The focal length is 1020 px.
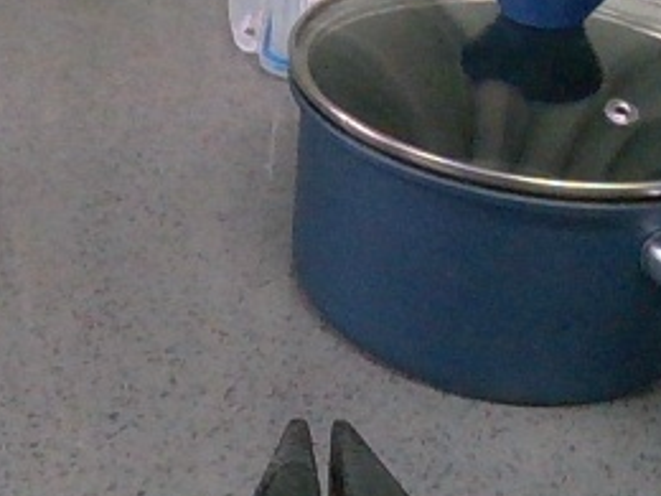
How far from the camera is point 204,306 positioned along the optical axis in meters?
0.379

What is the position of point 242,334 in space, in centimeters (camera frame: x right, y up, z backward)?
(-3.2, -3.1, -36.8)

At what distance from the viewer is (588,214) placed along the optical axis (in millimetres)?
296

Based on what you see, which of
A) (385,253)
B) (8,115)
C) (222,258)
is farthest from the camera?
(8,115)

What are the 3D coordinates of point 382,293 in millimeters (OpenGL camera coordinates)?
(16, -15, -341)

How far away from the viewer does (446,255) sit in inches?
12.49

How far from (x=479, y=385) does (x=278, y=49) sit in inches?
10.55

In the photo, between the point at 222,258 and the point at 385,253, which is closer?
the point at 385,253

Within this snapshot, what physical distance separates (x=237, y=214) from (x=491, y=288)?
0.489ft

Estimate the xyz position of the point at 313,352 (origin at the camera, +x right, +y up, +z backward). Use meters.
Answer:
(-0.007, -0.037, -0.364)

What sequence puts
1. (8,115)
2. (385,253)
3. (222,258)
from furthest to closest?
(8,115) > (222,258) > (385,253)

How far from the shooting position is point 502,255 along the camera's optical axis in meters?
0.310

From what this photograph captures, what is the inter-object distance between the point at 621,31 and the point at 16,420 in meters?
0.250

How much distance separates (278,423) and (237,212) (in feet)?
0.419

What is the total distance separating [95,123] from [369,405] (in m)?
0.231

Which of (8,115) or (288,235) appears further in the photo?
(8,115)

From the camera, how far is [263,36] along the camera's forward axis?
55.9 centimetres

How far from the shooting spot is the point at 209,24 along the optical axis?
0.611 metres

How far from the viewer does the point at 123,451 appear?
315 millimetres

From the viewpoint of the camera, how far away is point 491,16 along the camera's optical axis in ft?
1.243

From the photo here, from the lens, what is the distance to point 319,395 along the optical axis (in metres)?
0.345

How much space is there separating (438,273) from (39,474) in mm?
138
